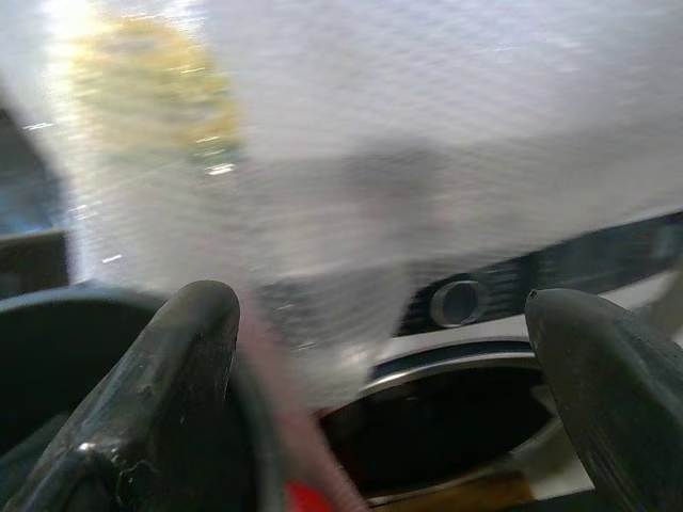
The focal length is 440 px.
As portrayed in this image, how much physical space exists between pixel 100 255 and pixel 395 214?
0.580 feet

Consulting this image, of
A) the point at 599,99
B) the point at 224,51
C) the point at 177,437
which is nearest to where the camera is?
the point at 177,437

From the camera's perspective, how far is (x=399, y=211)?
0.28 m

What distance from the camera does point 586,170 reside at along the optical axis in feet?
0.89

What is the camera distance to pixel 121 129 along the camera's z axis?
0.641ft

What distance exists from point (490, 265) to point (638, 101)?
0.15 meters

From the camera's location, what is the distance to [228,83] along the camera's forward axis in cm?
19.8

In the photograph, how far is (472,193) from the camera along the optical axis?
0.28 meters

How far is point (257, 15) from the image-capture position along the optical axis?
0.600 feet

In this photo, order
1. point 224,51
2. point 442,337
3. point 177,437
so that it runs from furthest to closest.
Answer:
point 442,337 > point 224,51 > point 177,437

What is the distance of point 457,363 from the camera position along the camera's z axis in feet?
1.44

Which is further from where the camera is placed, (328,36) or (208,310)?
(328,36)

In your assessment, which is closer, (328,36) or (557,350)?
(557,350)

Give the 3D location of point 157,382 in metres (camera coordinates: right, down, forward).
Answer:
(-0.027, 0.017, 0.062)

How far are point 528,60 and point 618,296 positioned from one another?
0.33 m

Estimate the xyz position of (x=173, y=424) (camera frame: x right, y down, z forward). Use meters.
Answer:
(-0.025, 0.024, 0.063)

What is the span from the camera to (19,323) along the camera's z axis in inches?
9.34

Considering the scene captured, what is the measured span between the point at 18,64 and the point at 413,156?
7.64 inches

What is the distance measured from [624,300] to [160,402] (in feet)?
1.66

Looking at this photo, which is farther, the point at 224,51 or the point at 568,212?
the point at 568,212

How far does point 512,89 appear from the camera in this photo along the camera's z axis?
8.84 inches

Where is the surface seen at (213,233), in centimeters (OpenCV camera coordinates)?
(-7.1, -1.6, 23.9)

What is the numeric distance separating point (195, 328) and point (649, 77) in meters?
0.27
